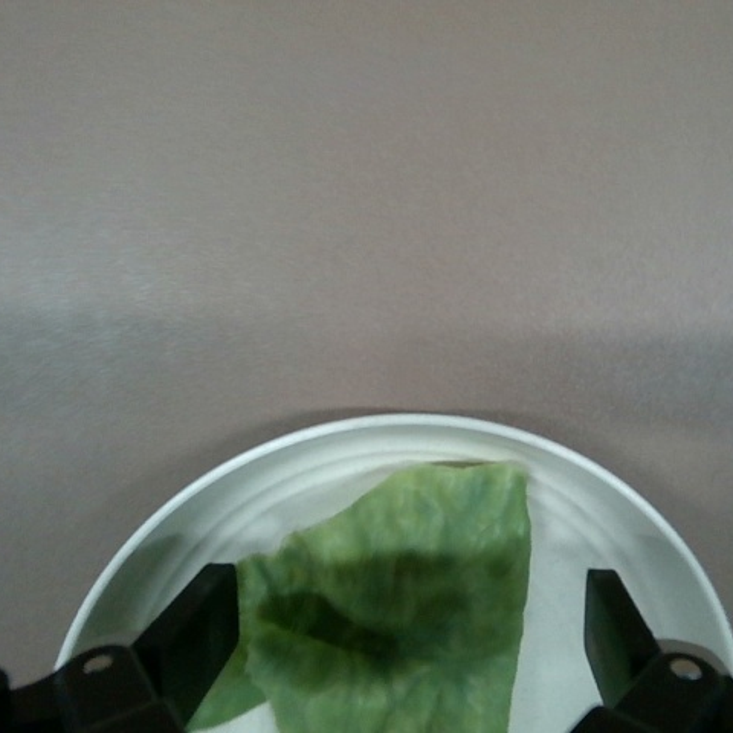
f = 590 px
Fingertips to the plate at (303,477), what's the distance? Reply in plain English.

Approximately 4.5 cm.

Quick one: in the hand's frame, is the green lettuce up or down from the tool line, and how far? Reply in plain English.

Target offset 0.8 cm down.

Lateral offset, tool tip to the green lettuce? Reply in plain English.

I'd say 0.9 cm to the left.

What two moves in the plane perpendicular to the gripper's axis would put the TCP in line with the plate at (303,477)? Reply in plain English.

Go 3.1 cm to the left and 3.2 cm up.

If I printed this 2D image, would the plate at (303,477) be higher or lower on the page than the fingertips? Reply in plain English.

In the 2D image, the plate at (303,477) appears higher than the fingertips.

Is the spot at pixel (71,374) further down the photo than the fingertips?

No.

